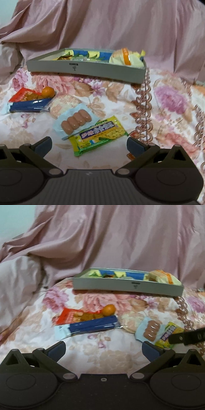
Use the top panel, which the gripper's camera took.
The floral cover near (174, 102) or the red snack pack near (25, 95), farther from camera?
The red snack pack.
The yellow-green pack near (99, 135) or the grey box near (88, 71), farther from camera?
The grey box.
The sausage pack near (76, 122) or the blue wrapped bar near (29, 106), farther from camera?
The blue wrapped bar.
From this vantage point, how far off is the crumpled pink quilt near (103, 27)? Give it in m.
0.472 m.
